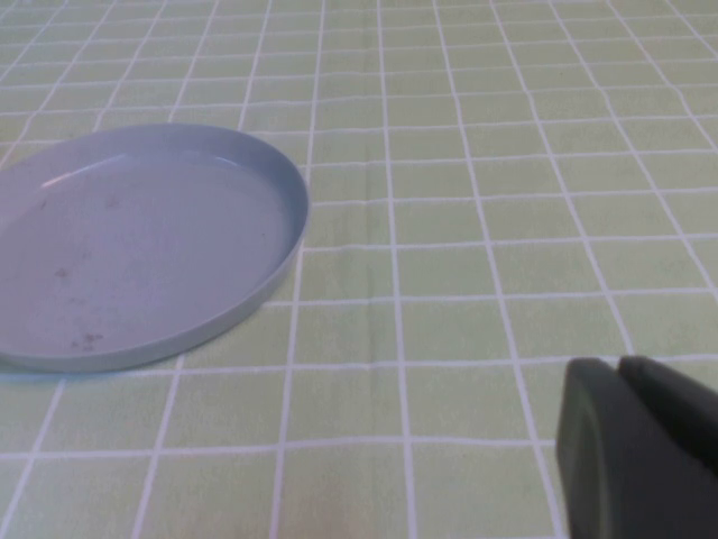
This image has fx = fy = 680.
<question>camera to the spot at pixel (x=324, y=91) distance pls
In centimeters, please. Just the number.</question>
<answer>49.6</answer>
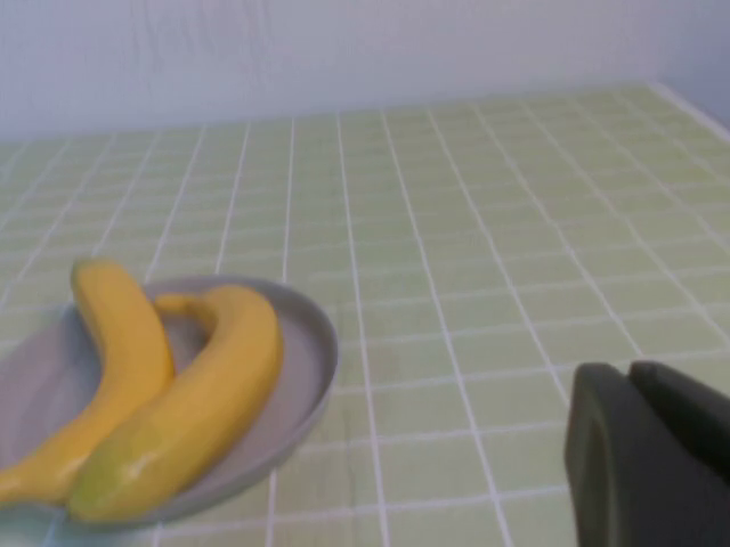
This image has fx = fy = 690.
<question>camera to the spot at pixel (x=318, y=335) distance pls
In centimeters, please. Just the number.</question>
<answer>41.0</answer>
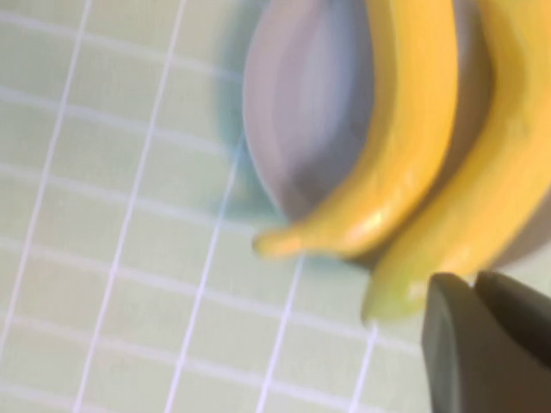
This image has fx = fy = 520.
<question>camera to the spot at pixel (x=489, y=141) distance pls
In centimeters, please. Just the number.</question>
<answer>24.6</answer>
